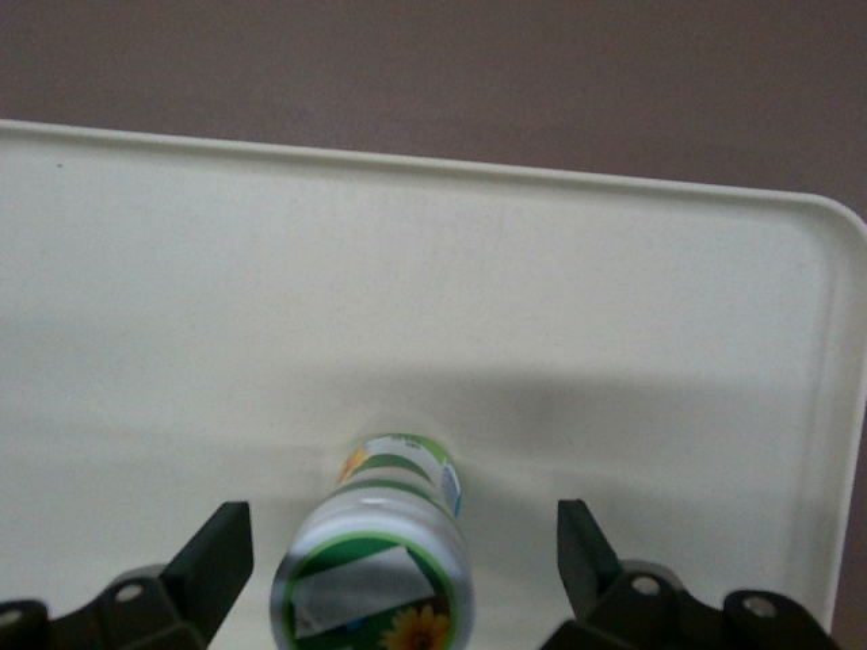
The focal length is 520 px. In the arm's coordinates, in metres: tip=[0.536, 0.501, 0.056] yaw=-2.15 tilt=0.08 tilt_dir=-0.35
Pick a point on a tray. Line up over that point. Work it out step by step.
Tray: pixel (569, 340)
Going straight down, the gripper lands at: (407, 504)
Error right in the image ~ 0.063 m
Error up in the image ~ 0.042 m
Image right, in the arm's axes = (cos(yaw), sin(yaw)) = (cos(-2.15), sin(-2.15)) = (-0.547, -0.837)
Image up, in the arm's axes = (-sin(yaw), cos(yaw)) = (0.837, -0.547)
Move = error right * image right + error up * image up = 0.063 * (-0.547, -0.837) + 0.042 * (0.837, -0.547) = (0.001, -0.076) m
Goal = tip + move = (0.536, 0.501) + (0.001, -0.076) = (0.537, 0.425) m
Length of the move = sqrt(0.001**2 + (-0.076)**2) = 0.076 m
Lined up before the move (within 0.02 m)? 0.076 >= 0.02, so no
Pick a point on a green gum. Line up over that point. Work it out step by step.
Green gum: pixel (377, 581)
Going straight down, the gripper lands at: (407, 504)
Error right in the image ~ -0.006 m
Error up in the image ~ -0.013 m
Image right, in the arm's axes = (cos(yaw), sin(yaw)) = (cos(-2.15), sin(-2.15)) = (-0.547, -0.837)
Image up, in the arm's axes = (-sin(yaw), cos(yaw)) = (0.837, -0.547)
Move = error right * image right + error up * image up = -0.006 * (-0.547, -0.837) + (-0.013) * (0.837, -0.547) = (-0.008, 0.012) m
Goal = tip + move = (0.536, 0.501) + (-0.008, 0.012) = (0.528, 0.513) m
Length of the move = sqrt((-0.008)**2 + 0.012**2) = 0.014 m
Lined up before the move (within 0.02 m)? 0.014 < 0.02, so yes
